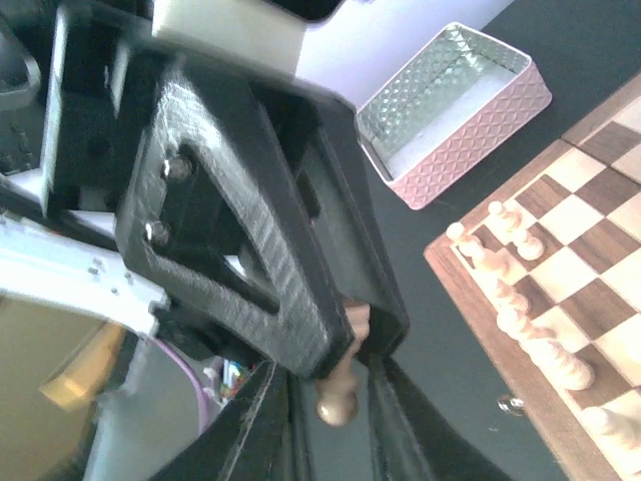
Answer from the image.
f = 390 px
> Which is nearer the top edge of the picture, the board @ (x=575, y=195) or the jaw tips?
the board @ (x=575, y=195)
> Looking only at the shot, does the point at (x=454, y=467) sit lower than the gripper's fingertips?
yes
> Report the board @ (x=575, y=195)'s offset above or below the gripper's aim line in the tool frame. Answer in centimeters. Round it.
2 cm down
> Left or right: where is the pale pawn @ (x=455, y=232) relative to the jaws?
right
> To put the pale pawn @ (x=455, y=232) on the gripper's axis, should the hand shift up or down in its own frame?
down
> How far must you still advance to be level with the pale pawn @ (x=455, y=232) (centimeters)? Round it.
20 cm
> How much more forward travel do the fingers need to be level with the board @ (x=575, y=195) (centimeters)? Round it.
20 cm
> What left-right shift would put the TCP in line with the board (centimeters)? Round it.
18 cm right
